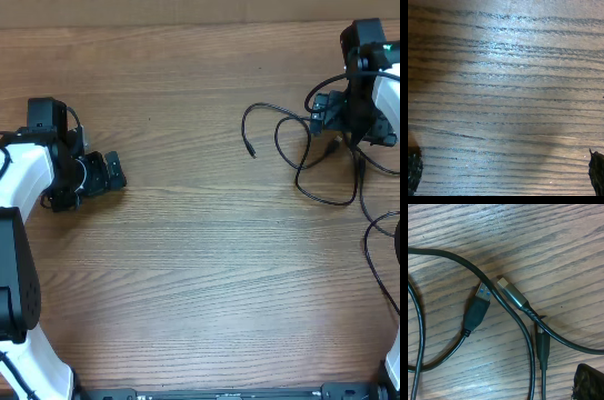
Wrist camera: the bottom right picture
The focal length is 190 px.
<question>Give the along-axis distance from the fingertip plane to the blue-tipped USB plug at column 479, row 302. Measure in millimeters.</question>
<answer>65 millimeters</answer>
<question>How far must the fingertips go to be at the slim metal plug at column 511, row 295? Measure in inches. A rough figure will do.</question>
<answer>3 inches</answer>
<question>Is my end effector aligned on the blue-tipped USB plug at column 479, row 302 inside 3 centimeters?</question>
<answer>yes</answer>
